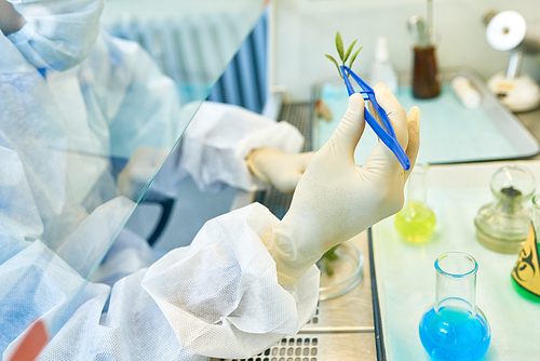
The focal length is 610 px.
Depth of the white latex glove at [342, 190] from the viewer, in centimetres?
~57.3 centimetres
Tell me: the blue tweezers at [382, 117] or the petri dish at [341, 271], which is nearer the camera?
the blue tweezers
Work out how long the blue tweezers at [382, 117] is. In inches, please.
~4.2 inches
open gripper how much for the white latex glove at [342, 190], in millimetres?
~86 millimetres
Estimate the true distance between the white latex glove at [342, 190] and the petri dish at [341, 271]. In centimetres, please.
~20.4 centimetres
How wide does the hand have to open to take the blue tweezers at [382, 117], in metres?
~0.018 metres
